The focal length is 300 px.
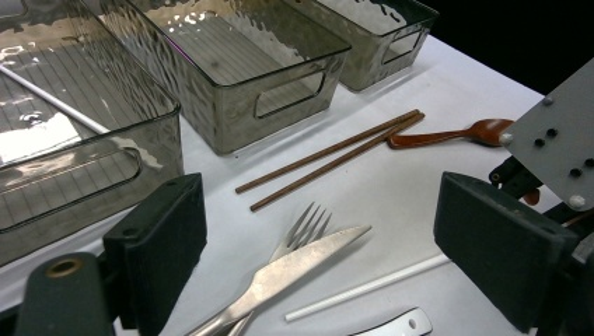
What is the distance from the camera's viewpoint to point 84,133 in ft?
0.851

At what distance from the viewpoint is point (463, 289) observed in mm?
235

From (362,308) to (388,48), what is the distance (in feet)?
0.947

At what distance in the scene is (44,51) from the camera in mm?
322

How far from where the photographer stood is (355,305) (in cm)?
21.2

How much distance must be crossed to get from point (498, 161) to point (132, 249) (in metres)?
0.392

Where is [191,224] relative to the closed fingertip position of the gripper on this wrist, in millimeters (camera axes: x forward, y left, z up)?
(-28, 40, -9)

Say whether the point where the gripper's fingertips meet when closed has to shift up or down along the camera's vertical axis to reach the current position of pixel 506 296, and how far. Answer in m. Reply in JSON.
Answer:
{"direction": "down", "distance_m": 0.023}

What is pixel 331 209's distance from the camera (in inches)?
10.29

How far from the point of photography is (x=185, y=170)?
259 mm

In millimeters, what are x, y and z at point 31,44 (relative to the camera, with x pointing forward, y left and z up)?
(323, 283, 133)

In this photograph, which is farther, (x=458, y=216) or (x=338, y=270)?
(x=338, y=270)

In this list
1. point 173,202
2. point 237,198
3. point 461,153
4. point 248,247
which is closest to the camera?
point 173,202

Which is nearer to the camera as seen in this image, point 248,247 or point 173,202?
point 173,202

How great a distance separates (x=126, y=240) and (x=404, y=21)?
484 mm

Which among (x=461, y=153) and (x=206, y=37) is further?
(x=206, y=37)

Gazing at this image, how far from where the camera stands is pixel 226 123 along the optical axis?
0.808ft

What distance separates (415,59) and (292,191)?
1.112ft

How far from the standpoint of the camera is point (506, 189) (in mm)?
221

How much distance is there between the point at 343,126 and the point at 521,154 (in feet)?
0.626

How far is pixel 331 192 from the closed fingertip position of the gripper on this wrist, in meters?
0.162

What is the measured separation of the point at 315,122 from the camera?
1.090 ft

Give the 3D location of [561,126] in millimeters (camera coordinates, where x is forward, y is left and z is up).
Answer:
(148, -131, 20)

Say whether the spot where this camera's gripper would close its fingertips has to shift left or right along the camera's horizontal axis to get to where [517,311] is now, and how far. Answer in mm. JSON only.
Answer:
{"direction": "right", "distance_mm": 39}

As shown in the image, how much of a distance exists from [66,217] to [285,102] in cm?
22.4

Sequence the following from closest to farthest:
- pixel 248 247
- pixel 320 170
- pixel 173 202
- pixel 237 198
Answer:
pixel 173 202 < pixel 248 247 < pixel 237 198 < pixel 320 170

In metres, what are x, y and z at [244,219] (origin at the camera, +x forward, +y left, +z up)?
(0.239, 0.040, -0.041)
